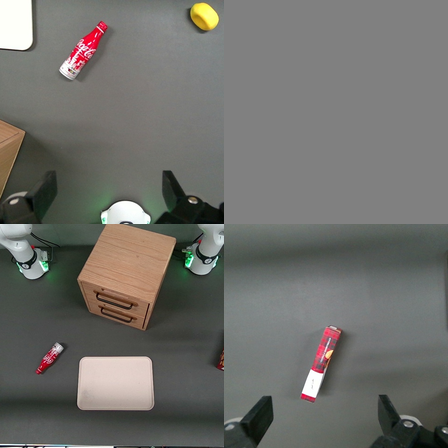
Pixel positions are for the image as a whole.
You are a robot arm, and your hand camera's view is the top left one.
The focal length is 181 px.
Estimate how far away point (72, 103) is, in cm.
58.7
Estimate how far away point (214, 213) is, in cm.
9.2
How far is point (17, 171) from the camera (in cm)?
64.5
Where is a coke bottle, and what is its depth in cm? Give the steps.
Location: (83, 51)
Edges: (64, 76), (104, 23)
Size in pixels = √((104 − 64)² + (76 − 23)²) = 66 px
True size ≈ 18.8 cm
Depth = focal length × true size / size in pixels = 181 × 18.8 / 66 = 51.6 cm
